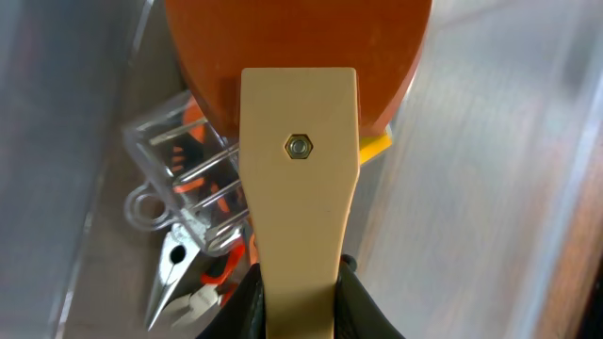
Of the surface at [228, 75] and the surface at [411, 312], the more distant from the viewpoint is the surface at [411, 312].
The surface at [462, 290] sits 23.9 centimetres from the camera.
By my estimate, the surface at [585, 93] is 25.4 centimetres from the camera.
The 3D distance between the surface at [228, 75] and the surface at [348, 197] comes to 4.6 centimetres.
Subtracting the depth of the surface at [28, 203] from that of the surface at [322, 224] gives -6.7 centimetres.
